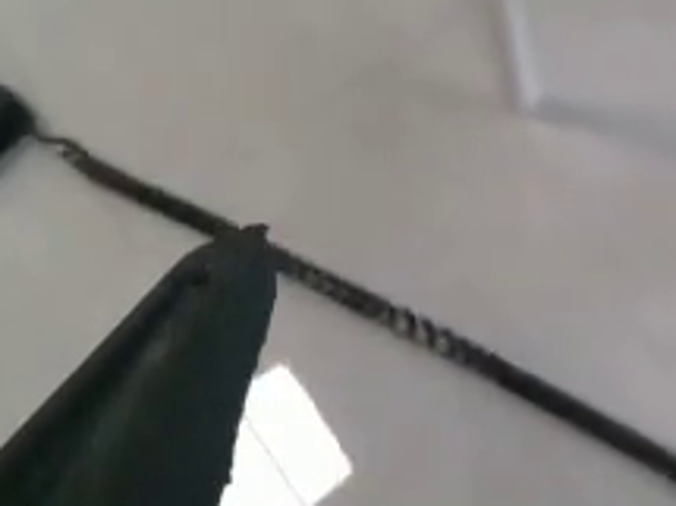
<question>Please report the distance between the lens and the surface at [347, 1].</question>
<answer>approximately 114.0 cm</answer>
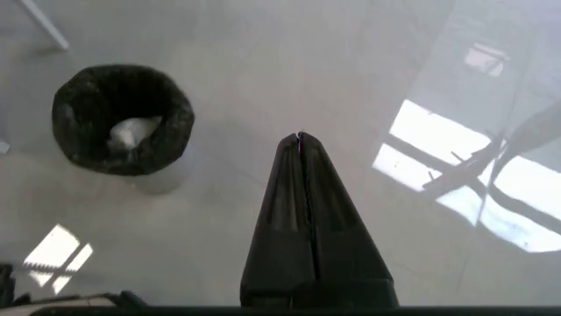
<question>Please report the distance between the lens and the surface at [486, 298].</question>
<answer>approximately 71.0 cm</answer>
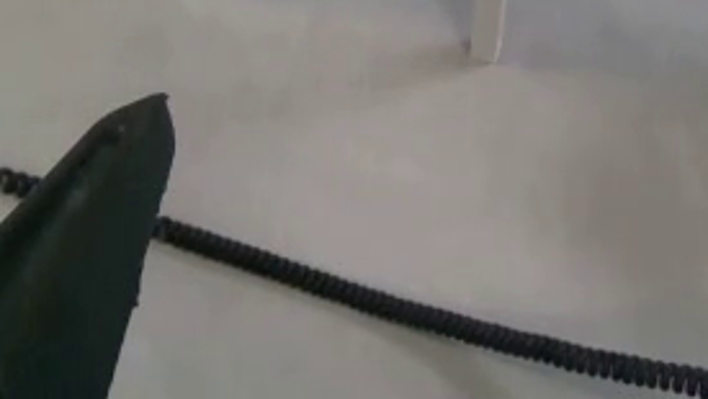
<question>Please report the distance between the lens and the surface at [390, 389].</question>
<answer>approximately 77.1 cm</answer>
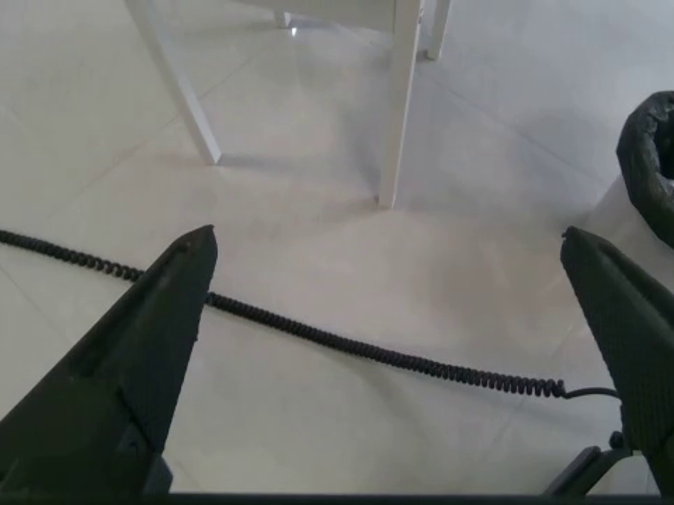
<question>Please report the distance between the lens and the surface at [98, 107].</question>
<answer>approximately 100.9 cm</answer>
